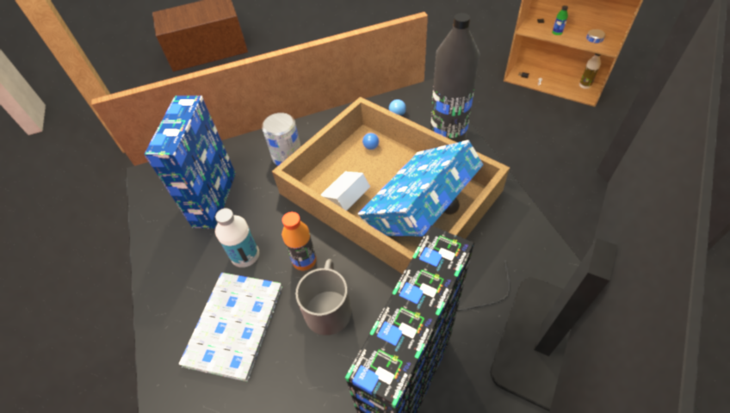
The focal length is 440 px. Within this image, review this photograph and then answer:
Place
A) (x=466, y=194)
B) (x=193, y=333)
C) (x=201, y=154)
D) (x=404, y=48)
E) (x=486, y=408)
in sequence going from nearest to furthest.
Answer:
(x=486, y=408)
(x=193, y=333)
(x=201, y=154)
(x=466, y=194)
(x=404, y=48)

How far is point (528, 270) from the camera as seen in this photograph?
0.85m

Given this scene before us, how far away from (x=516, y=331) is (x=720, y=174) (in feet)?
4.42

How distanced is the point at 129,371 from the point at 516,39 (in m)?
2.51

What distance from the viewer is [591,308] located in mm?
571

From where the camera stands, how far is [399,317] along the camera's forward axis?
1.542 ft

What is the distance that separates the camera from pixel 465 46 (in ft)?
2.81

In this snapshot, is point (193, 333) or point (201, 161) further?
point (201, 161)

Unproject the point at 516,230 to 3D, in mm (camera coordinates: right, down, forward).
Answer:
(313, 49, 908)

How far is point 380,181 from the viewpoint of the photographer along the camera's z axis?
1007 millimetres

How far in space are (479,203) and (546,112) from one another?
1875 millimetres

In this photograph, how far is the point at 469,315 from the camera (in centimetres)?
80.3

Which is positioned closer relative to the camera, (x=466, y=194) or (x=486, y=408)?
(x=486, y=408)

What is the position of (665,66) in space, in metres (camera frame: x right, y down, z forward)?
(1.128, -0.526, 1.659)

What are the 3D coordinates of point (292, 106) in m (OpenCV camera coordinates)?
(-0.204, -0.281, 1.237)

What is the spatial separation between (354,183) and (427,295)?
0.48 metres

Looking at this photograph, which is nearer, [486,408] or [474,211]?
[486,408]

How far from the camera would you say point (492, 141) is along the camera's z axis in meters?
2.37

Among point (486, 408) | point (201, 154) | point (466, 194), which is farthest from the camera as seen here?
point (466, 194)

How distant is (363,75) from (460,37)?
1.443 feet

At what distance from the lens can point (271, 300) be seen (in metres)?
0.83

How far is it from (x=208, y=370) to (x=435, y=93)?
70.5 cm

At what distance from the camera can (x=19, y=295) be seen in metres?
1.97
